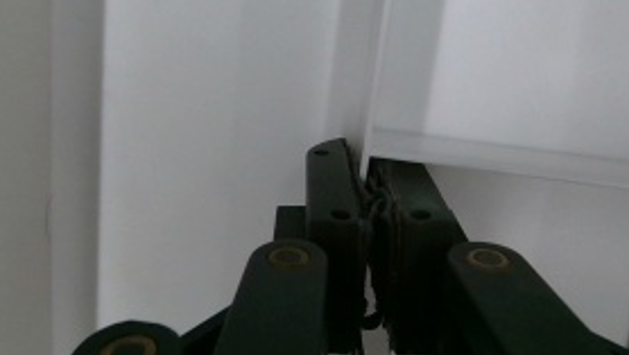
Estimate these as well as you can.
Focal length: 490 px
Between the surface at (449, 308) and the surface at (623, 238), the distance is 0.065 metres.
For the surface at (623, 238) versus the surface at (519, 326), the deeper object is the surface at (623, 238).
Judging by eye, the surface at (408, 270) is 0.073 metres from the camera.
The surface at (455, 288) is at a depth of 0.065 metres.
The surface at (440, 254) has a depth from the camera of 0.072 metres.
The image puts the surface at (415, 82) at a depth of 0.093 metres.
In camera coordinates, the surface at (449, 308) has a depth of 0.068 metres.
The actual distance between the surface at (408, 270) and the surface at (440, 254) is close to 0.005 metres.
